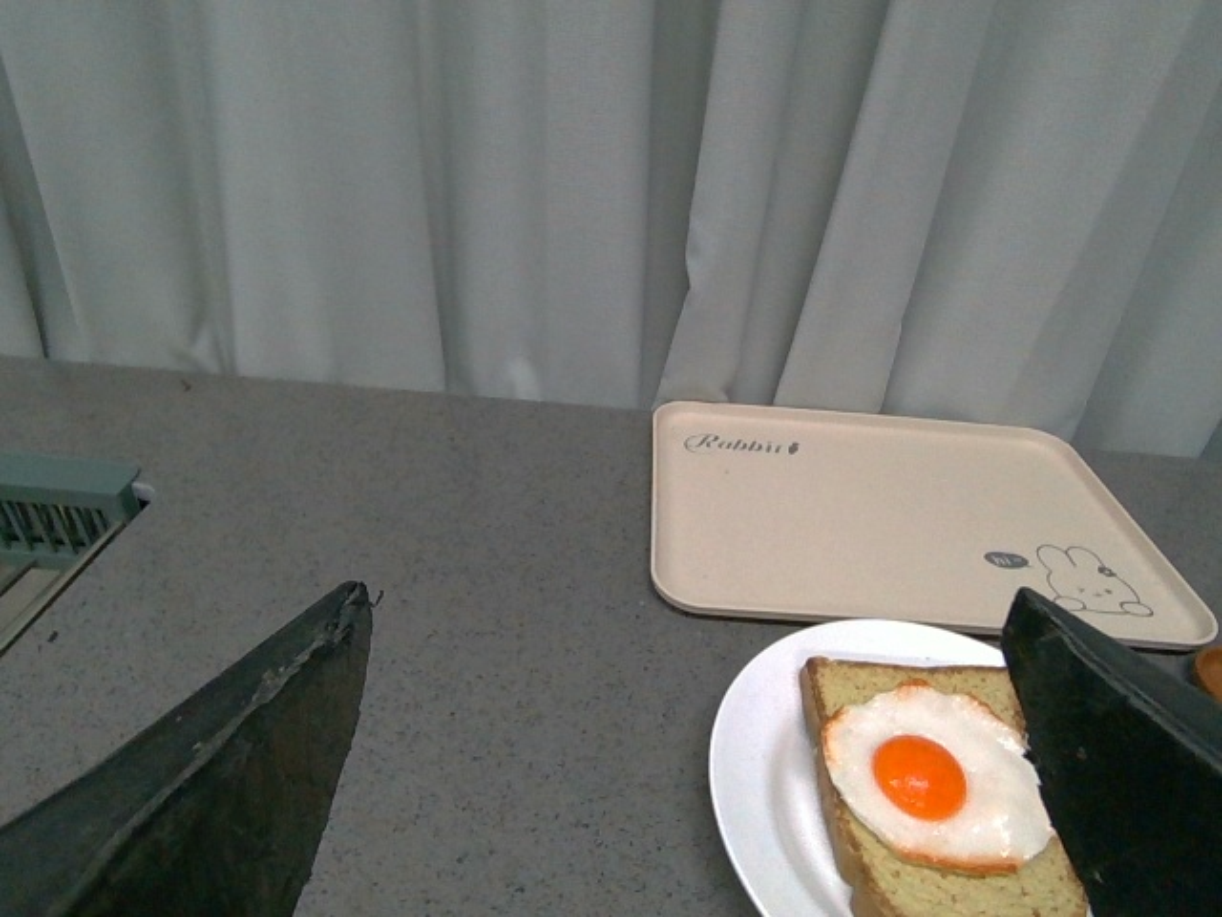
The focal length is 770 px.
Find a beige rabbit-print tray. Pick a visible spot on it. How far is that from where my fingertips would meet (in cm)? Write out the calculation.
Where the fingertips would meet: pixel (687, 608), depth ≈ 10.2 cm
Beige rabbit-print tray: pixel (795, 514), depth ≈ 58.5 cm
Ahead = object depth − fingertip depth = 58.5 − 10.2 = 48.3 cm
Right of the fingertips ≈ 13.1 cm
Down from the fingertips ≈ 1.6 cm
Total distance = √(ahead² + right² + down²) = √(48.3² + 13.1² + 1.6²) = 50.1 cm
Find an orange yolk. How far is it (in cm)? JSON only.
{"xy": [919, 774], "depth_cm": 35.6}
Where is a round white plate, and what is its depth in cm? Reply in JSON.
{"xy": [760, 759], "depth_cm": 37.7}
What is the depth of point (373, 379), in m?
0.716
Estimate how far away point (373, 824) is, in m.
0.356
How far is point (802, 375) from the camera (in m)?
0.679
